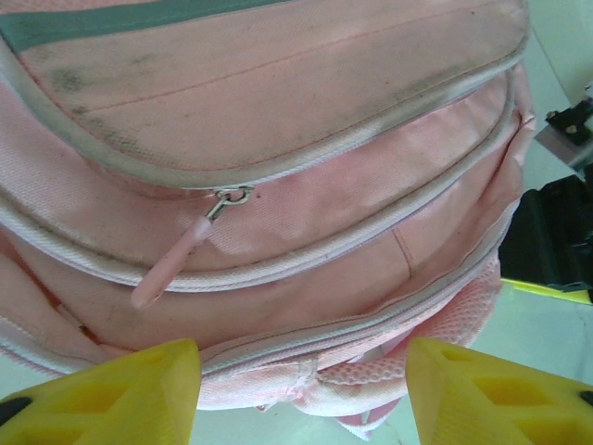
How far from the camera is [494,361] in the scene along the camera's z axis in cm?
7.6

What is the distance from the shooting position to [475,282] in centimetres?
18.3

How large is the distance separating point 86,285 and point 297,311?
7.0cm

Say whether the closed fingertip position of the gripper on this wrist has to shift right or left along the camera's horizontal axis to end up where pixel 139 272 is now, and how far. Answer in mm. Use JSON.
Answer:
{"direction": "left", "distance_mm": 49}

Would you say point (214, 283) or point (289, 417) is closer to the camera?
point (214, 283)

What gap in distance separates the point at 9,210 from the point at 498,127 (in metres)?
0.20

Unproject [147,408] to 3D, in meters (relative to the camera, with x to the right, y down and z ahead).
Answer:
(-0.027, 0.034, 0.065)

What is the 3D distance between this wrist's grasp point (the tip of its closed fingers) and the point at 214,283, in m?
0.04

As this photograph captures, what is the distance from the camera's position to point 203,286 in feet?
0.38

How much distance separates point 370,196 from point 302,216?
0.094 feet

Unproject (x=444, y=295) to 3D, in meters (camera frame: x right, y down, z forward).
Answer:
(0.062, 0.031, 0.153)

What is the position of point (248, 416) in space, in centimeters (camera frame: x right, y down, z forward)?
(-2.4, 9.8, 18.2)

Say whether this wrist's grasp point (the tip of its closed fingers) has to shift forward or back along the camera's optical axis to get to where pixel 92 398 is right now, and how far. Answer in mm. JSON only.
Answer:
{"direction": "back", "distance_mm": 22}

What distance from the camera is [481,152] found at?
0.17 metres

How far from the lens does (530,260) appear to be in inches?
8.16

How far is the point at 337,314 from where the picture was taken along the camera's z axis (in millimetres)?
139

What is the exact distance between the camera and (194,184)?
0.340 feet

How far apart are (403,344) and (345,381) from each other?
0.110 ft

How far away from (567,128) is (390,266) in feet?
0.60

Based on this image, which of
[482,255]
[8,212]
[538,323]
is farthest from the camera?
[538,323]

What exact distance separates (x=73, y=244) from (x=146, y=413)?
0.06 metres

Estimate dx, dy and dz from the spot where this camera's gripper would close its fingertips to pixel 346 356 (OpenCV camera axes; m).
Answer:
(0.018, 0.017, 0.047)

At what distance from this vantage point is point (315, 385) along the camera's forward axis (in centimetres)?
13.8

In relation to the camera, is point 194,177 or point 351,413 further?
point 351,413

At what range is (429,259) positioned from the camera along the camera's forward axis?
161 mm

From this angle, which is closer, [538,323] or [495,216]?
[495,216]

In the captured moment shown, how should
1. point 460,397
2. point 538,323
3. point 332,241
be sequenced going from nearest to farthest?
point 460,397 < point 332,241 < point 538,323
